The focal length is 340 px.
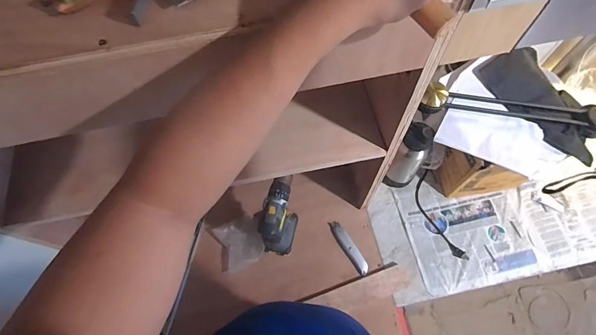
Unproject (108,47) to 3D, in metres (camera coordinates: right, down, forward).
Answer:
(-0.170, -0.108, 0.311)

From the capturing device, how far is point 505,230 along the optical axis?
926 mm

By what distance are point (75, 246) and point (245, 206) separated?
0.712m

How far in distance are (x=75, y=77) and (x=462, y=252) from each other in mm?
919

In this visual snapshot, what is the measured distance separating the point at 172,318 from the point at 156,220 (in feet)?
2.245

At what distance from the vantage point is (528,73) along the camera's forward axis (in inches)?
30.80

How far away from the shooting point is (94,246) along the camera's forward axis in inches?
11.02

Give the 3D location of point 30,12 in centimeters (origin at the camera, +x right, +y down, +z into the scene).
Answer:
(-25.4, -14.7, 33.0)

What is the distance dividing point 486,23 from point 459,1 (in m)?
0.061

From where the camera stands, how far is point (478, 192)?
3.175ft

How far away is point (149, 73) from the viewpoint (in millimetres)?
355

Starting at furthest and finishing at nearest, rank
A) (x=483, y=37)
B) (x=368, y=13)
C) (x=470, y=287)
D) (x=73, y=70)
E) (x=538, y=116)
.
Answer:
(x=470, y=287)
(x=538, y=116)
(x=483, y=37)
(x=73, y=70)
(x=368, y=13)

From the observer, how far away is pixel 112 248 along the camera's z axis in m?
0.279

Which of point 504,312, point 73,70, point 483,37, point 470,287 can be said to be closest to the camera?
point 73,70

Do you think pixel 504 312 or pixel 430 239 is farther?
pixel 504 312

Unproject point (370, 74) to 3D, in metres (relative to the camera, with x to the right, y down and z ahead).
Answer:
(0.087, -0.112, 0.415)

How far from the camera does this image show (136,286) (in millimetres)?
275

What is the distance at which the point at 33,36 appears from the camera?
322 millimetres

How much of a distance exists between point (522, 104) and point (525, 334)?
1336mm

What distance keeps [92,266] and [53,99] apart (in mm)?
194

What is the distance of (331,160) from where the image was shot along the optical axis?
2.139 feet

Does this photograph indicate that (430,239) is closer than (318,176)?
Yes

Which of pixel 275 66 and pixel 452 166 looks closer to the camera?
pixel 275 66
